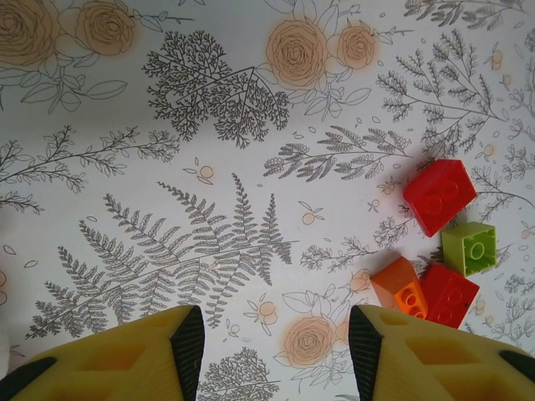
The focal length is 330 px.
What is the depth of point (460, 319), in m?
0.242
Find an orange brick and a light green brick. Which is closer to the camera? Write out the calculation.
Orange brick: pixel (401, 288), depth ≈ 21.5 cm
Light green brick: pixel (470, 247), depth ≈ 23.7 cm
Comparison: 21.5 < 23.7
Closer to the camera: orange brick
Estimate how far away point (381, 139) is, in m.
0.225
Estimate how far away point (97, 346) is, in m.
0.068
